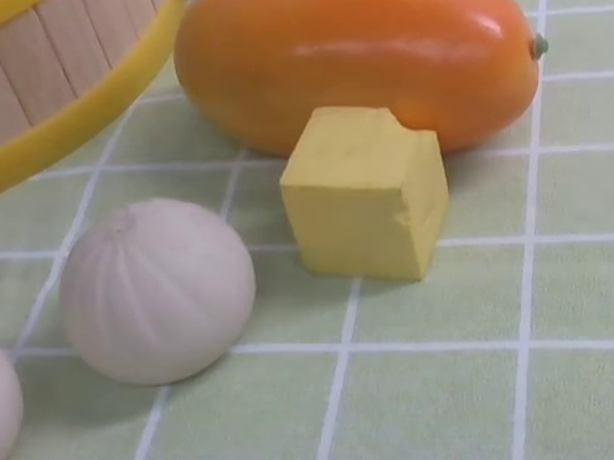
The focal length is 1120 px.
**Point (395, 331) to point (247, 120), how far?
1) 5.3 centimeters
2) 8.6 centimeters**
2

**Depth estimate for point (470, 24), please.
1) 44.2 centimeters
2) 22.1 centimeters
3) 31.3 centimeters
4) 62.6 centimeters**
3

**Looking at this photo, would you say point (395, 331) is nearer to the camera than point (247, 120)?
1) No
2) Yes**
2

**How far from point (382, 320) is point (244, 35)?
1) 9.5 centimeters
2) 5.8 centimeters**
1

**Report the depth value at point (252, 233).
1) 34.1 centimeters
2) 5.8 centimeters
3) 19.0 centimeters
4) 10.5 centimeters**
1

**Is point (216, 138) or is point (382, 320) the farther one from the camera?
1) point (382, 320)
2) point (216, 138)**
2

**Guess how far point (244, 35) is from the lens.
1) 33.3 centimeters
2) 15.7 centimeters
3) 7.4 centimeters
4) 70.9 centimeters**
1

